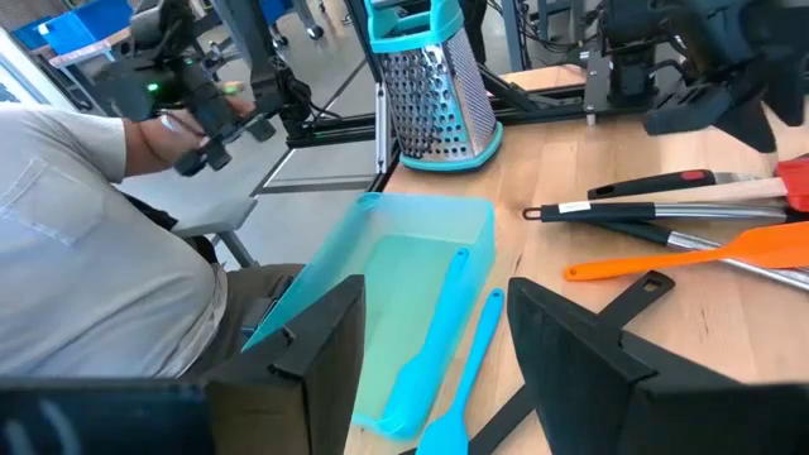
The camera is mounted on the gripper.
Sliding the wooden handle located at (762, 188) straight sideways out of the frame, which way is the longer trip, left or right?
left
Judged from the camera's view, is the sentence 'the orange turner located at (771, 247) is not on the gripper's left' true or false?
true
